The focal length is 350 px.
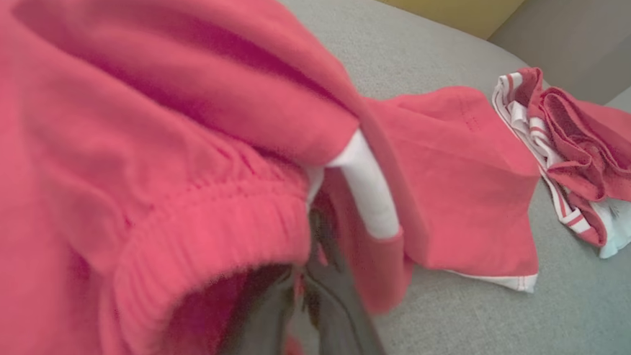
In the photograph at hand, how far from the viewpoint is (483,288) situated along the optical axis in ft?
0.631

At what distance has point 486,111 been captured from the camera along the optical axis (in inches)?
8.72

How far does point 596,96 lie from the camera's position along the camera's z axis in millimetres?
716

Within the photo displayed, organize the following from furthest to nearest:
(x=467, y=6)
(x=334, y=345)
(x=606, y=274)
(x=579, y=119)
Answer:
(x=467, y=6), (x=579, y=119), (x=606, y=274), (x=334, y=345)

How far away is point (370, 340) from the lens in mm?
64

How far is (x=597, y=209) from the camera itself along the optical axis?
284 mm

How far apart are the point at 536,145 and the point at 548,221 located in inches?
3.00

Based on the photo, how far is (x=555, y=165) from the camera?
0.951 feet

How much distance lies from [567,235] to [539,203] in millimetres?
32

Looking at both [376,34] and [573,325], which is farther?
[376,34]

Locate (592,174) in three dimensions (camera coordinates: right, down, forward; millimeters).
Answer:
(221, -2, 286)

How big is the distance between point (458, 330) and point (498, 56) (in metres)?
0.458

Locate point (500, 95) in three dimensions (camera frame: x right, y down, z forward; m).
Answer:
(0.164, -0.073, 0.321)

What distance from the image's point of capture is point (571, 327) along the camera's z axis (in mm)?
219

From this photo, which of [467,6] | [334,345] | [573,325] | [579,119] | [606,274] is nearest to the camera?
[334,345]

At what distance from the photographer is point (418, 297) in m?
0.167

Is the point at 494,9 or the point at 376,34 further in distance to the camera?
the point at 494,9

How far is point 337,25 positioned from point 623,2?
1.831 ft

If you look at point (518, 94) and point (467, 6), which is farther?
point (467, 6)

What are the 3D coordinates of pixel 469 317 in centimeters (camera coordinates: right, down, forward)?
(7.7, 7.0, 17.7)

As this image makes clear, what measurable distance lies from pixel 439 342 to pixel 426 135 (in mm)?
98

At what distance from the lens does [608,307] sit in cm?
25.5

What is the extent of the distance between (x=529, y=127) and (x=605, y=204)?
89mm
